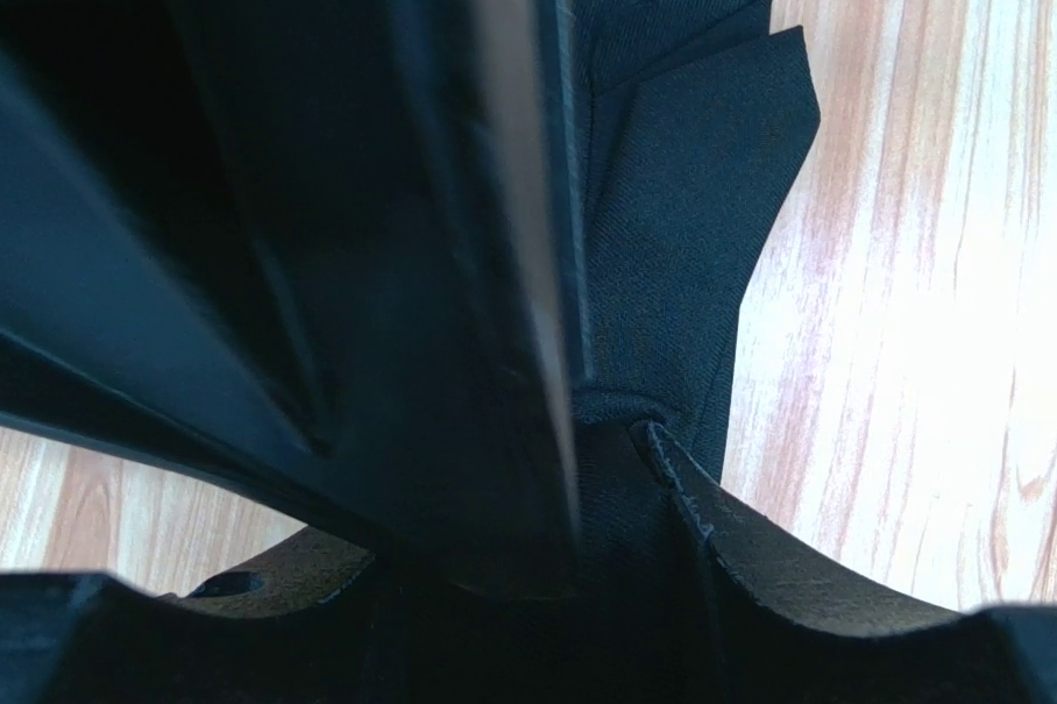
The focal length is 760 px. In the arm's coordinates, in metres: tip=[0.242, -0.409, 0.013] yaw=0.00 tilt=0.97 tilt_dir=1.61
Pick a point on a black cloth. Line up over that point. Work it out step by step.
Black cloth: at (619, 447)
Going straight down, the gripper lands at: (549, 444)
Offset right in the image ≈ 0.014 m
Offset up in the image ≈ 0.000 m
Image right, in the arm's axes = (cos(yaw), sin(yaw)) = (cos(0.00), sin(0.00)) = (1.000, 0.000)
Image up, in the arm's axes = (-sin(yaw), cos(yaw)) = (0.000, 1.000)
Move = offset right · image right + offset up · image up = 0.014 · (1.000, 0.000) + 0.000 · (0.000, 1.000) = (0.014, 0.000) m
Target = tip + move = (0.242, -0.409) + (0.014, 0.000) = (0.256, -0.409) m
Distance to move = √(0.014² + 0.000²) = 0.014 m
Lined up already (within 0.02 m)? 0.014 < 0.02, so yes
